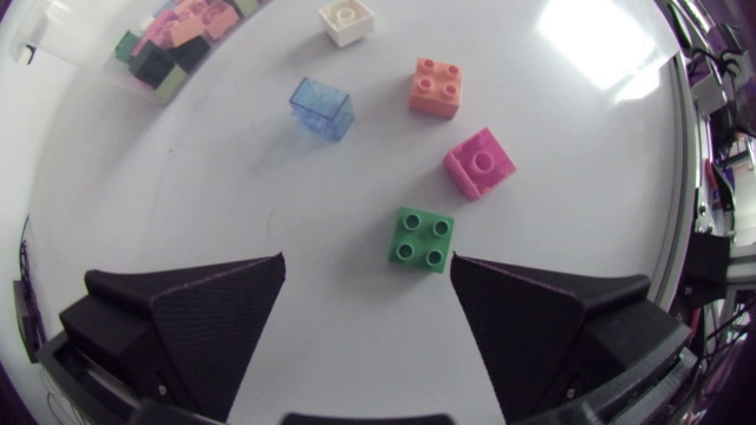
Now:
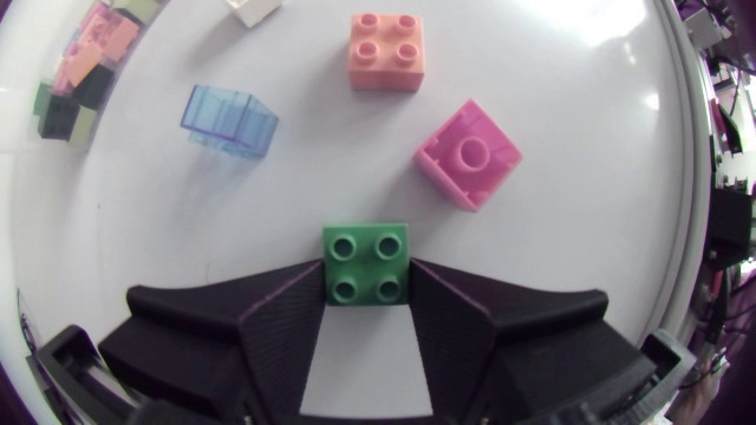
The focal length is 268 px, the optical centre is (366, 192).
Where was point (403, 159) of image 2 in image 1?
[435, 161]
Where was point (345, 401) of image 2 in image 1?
[354, 349]
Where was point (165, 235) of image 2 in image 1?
[238, 184]
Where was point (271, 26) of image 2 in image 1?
[355, 50]
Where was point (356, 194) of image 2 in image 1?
[400, 178]
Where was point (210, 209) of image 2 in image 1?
[286, 170]
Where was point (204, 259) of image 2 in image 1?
[270, 207]
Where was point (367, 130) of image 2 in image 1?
[415, 138]
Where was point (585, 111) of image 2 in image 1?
[575, 152]
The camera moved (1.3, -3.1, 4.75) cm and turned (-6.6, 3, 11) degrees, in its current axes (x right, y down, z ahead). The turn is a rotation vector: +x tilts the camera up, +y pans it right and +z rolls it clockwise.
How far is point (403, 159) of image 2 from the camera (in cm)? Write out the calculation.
Same point in image 1: (435, 161)
Lens distortion: small
With the camera's turn undone = (435, 161) rotated by (6.6, -3, -11) degrees = (411, 118)
Disparity in y = 118 − 159 = -41 px
Pixels from centre = 118 − 192 = -74 px
Depth = (focal length × move down − pixels from centre × move ahead) ÷ disparity = (268 × (-3.1) − (-74) × 4.75) ÷ (-41) = (-830.8 − (-351.5)) ÷ (-41) = -479.3 ÷ (-41) = 11.7 cm
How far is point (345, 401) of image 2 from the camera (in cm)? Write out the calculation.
Same point in image 1: (354, 349)
Lens distortion: too large to triangulate
Depth by eye ≈ 11.2 cm
